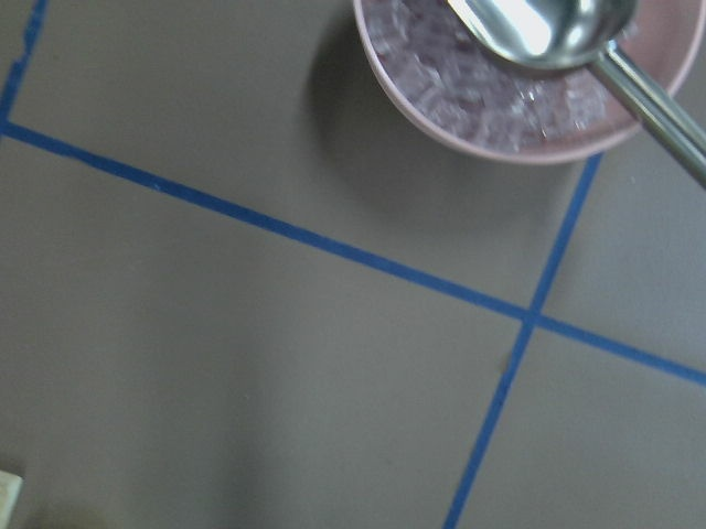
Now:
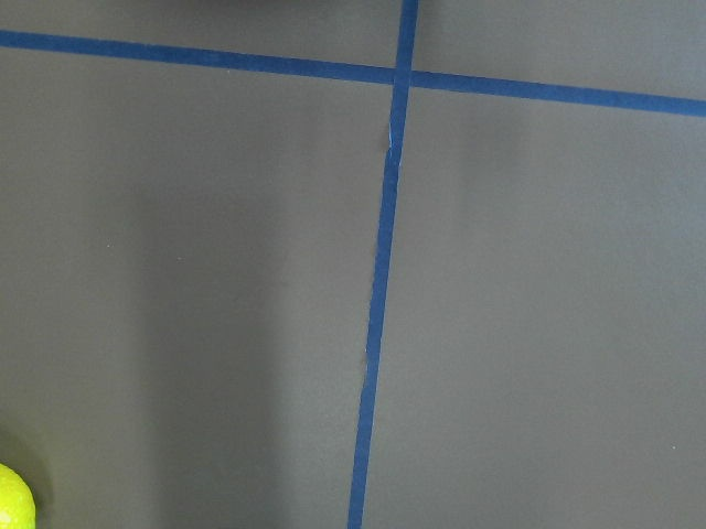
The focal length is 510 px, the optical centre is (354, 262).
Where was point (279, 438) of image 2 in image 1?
out of view
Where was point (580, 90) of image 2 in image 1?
[664, 362]
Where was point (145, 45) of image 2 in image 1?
[330, 238]
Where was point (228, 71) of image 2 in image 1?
[393, 276]
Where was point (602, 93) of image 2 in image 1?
[679, 367]
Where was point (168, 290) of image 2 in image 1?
[286, 445]
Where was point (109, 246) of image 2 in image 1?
[247, 396]
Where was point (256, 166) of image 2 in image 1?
[393, 359]
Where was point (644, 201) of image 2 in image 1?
[689, 458]
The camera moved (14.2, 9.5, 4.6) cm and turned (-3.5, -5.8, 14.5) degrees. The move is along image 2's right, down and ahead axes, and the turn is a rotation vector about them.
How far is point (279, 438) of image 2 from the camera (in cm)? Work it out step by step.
In image 1: out of view, so can't triangulate
Depth by eye: about 34.7 cm
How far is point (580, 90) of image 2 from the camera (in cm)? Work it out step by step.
In image 1: (664, 362)
Lens distortion: small
Corrected for the turn = (664, 362) rotated by (3.5, 5.8, -14.5) degrees = (750, 244)
Parallax in x = 750 - 580 = 170 px
Pixels from centre = 750 - 354 = 396 px
Depth = (focal length * move right - pixels from centre * move ahead) / parallax = (510 * 14.2 - 396 * 4.6) / 170 = (7242 - 1821.6) / 170 = 5420.4 / 170 = 31.9 cm
